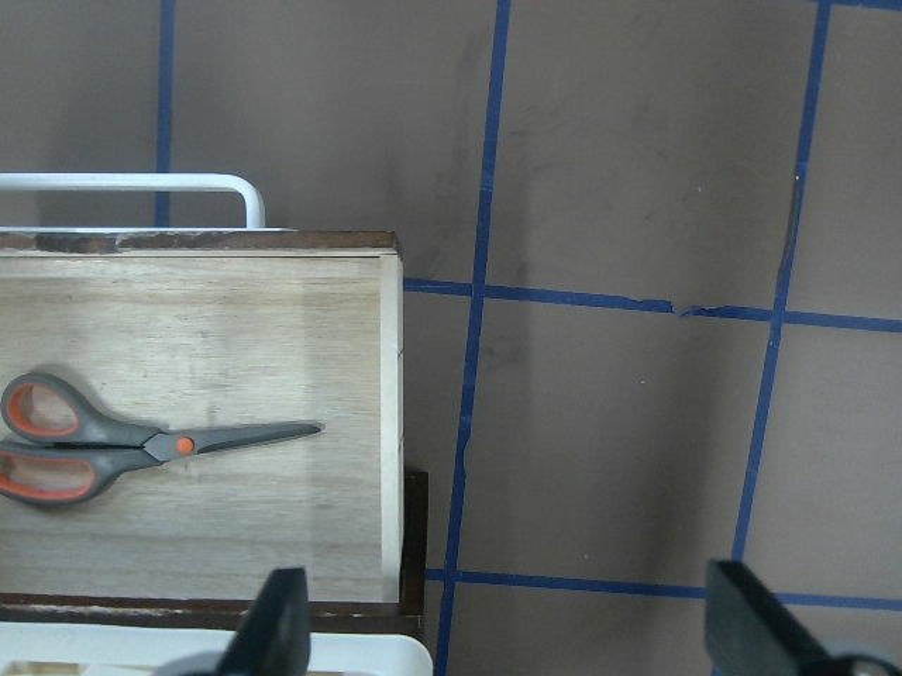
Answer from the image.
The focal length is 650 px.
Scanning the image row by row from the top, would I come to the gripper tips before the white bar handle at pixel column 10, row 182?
no

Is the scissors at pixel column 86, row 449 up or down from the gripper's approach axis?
down

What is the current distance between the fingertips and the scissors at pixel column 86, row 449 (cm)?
33.1

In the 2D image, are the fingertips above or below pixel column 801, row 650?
above

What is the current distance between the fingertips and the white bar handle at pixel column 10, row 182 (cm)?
35.8

